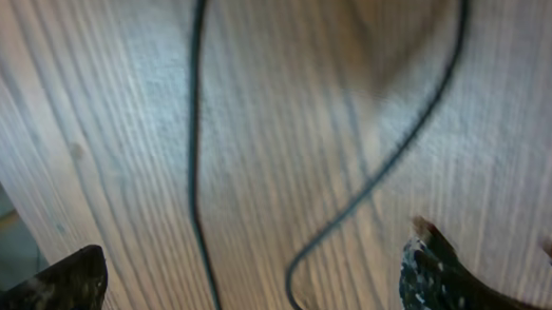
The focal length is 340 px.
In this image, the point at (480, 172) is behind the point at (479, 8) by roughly 3 cm.
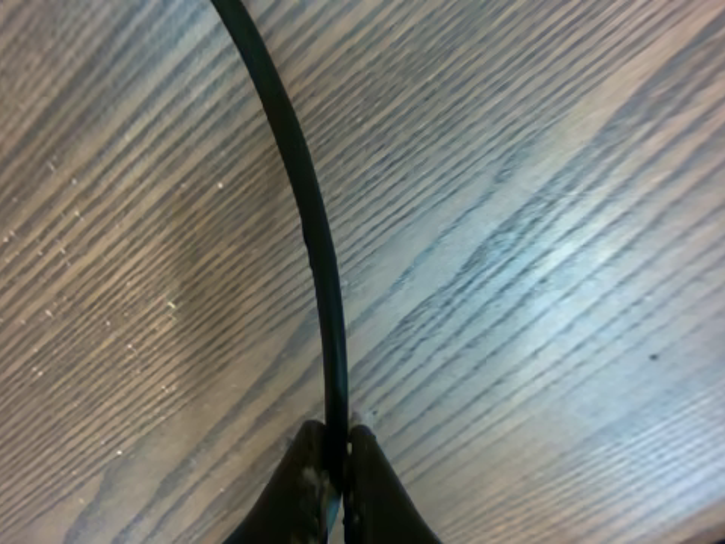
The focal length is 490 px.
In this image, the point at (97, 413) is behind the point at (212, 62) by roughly 5 cm.
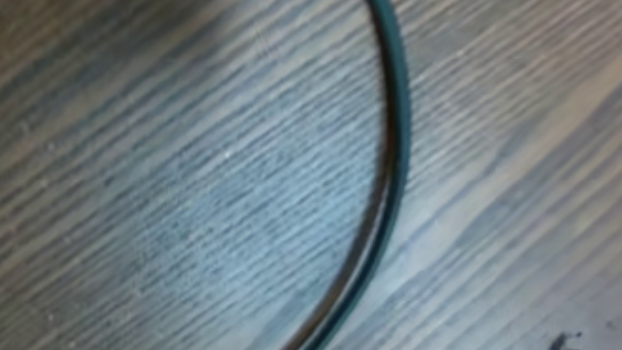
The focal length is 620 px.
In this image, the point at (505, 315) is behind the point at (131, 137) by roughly 7 cm.
